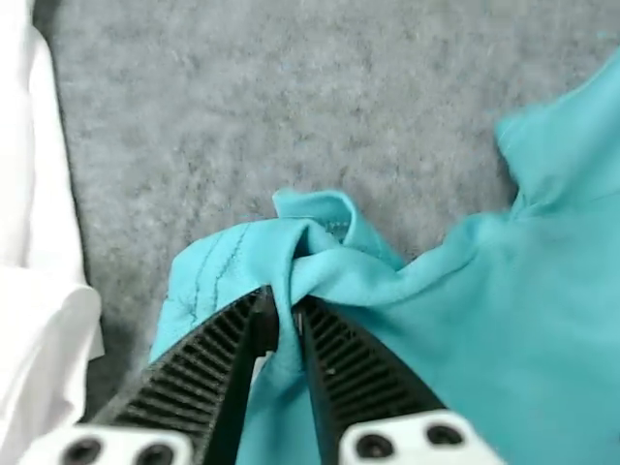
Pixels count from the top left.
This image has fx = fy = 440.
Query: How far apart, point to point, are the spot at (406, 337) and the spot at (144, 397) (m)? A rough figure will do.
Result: 0.08 m.
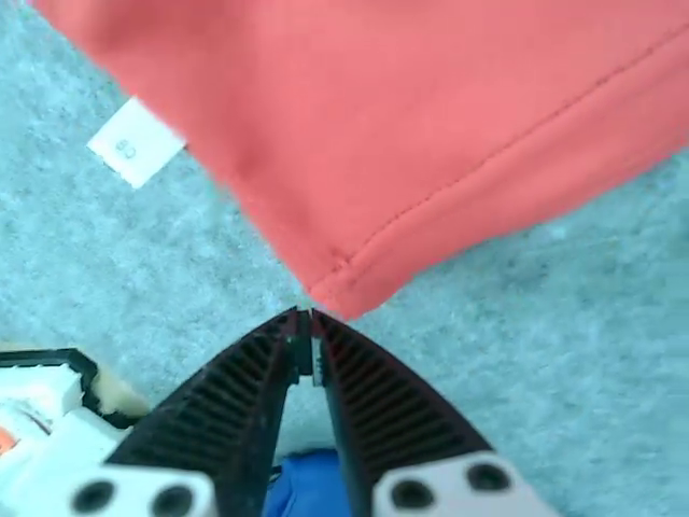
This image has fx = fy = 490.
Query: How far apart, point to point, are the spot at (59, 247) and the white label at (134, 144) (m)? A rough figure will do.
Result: 0.06 m.
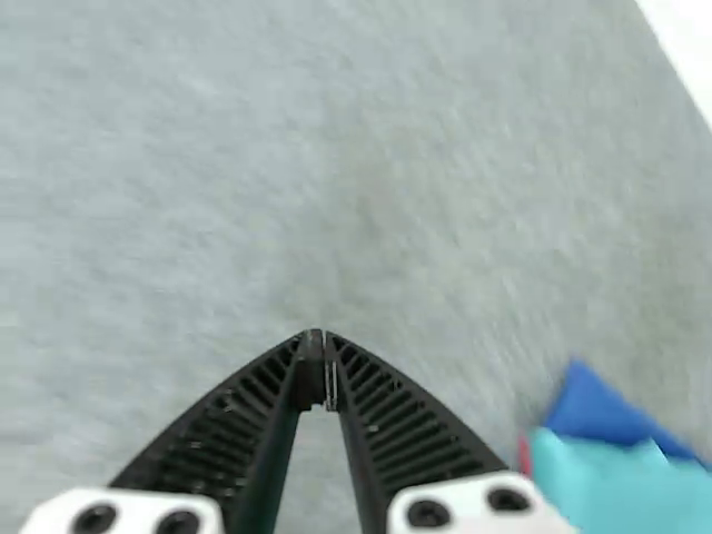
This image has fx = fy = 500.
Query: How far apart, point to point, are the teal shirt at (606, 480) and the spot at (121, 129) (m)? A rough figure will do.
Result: 0.39 m.
